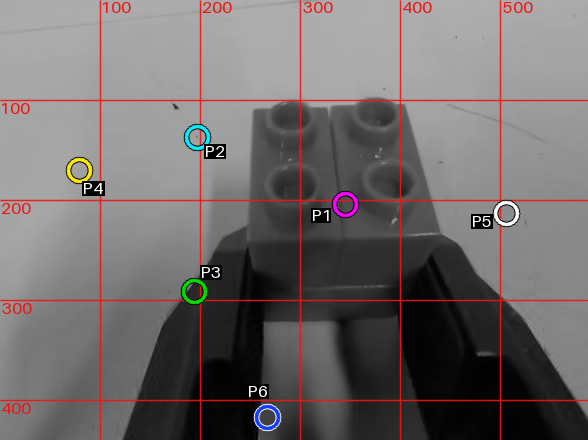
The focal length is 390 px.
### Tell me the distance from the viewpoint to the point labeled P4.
Approximately 0.123 meters

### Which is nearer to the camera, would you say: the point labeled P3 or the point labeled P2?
The point labeled P3

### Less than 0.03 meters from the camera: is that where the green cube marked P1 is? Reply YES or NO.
NO

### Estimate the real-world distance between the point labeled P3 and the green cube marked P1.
Approximately 0.032 meters

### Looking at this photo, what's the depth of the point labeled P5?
Approximately 0.113 meters

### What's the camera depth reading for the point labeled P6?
Approximately 0.082 meters

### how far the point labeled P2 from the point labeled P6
Approximately 0.090 meters

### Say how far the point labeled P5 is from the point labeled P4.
Approximately 0.133 meters

